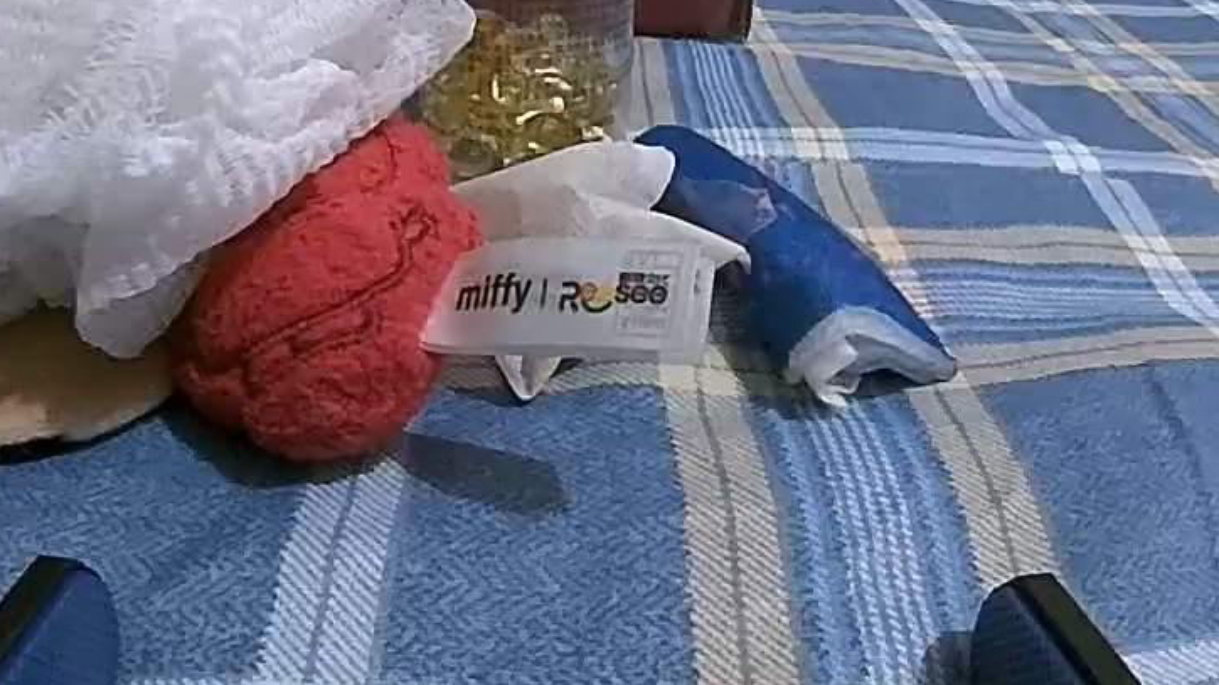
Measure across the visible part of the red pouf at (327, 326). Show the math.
Physical size ≈ 4.2 cm
Edge pixels: (216, 418), (468, 210)
Size in pixels = sqrt((468 - 216)^2 + (418 - 210)^2) = 327 px
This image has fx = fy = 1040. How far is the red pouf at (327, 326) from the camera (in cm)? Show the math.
Distance = focal length * physical size / size in pixels = 1040 * 4.2 / 327 = 13.4 cm
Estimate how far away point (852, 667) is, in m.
0.107
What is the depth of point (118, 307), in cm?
12.2
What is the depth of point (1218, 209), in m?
0.210
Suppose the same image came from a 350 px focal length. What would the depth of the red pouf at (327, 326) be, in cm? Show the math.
Distance = focal length * physical size / size in pixels = 350 * 4.2 / 327 = 4.5 cm
